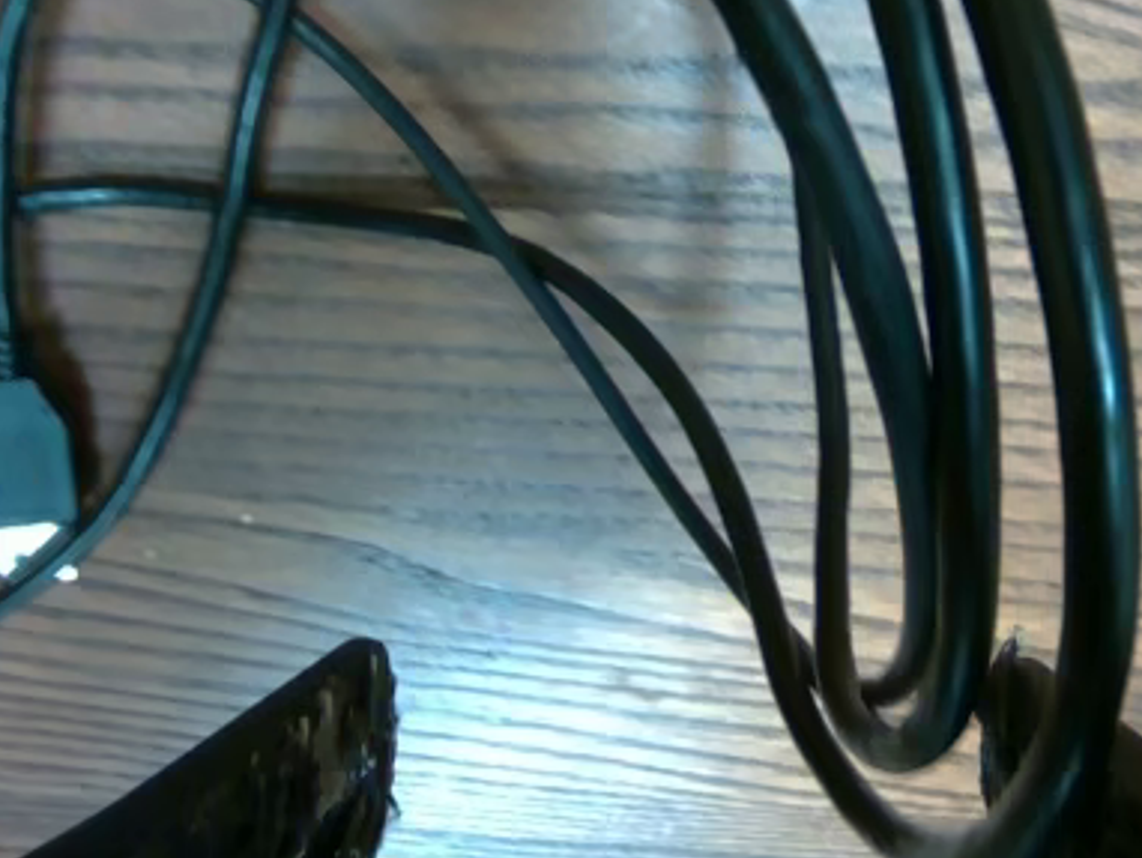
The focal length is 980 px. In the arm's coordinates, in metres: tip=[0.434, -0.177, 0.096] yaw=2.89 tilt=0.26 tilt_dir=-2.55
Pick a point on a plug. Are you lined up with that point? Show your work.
Plug: at (22, 485)
Going straight down, the gripper lands at: (612, 397)
Gap right in the picture ≈ -0.105 m
Gap up in the picture ≈ -0.010 m
Picture right, in the arm's axes = (cos(yaw), sin(yaw)) = (cos(2.89), sin(2.89)) = (-0.969, 0.249)
Picture up, in the arm's axes = (-sin(yaw), cos(yaw)) = (-0.249, -0.969)
Move = gap right · picture right + gap up · picture up = -0.105 · (-0.969, 0.249) + (-0.010) · (-0.249, -0.969) = (0.104, -0.016) m
Target = tip + move = (0.434, -0.177) + (0.104, -0.016) = (0.538, -0.193) m
Distance to move = √(0.104² + (-0.016)²) = 0.105 m
Lined up (within 0.02 m)? 0.105 ≥ 0.02, so no
